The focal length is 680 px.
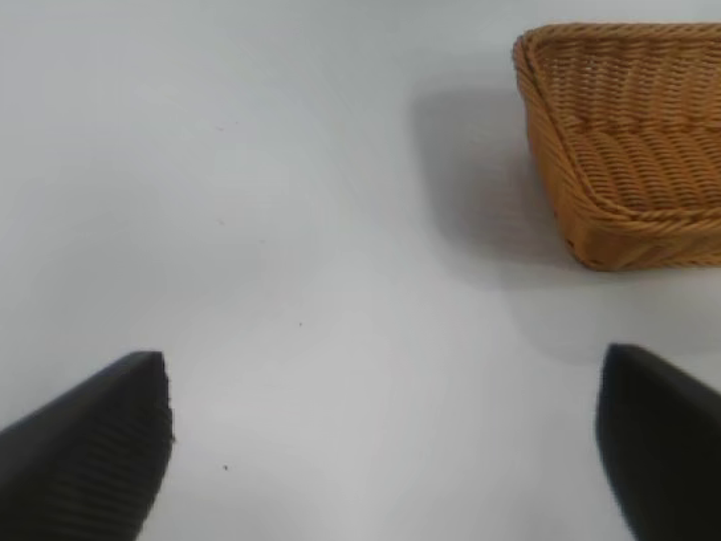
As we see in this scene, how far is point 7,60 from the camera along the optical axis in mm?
568

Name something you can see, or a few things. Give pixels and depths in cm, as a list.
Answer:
- basket (675, 219): 37.0 cm

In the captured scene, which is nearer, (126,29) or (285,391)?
(285,391)

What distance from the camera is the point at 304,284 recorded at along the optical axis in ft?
1.452

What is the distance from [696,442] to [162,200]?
438 millimetres

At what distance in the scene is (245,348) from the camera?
411mm

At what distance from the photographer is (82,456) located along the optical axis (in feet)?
0.309

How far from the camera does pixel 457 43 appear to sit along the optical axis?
61.8 cm

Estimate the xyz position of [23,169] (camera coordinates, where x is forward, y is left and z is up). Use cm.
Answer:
(49.6, 23.7, 7.2)

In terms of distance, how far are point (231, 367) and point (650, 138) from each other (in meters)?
0.368

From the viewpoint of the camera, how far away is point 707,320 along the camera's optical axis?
1.442 ft

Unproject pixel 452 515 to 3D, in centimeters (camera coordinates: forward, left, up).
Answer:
(35.7, -4.8, -12.6)

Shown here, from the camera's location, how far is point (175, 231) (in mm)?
465

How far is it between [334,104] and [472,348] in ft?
0.809

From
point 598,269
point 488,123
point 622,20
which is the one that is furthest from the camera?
point 622,20

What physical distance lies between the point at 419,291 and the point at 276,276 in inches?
3.66

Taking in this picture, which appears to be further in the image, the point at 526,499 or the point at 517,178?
the point at 517,178

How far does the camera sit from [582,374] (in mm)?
411
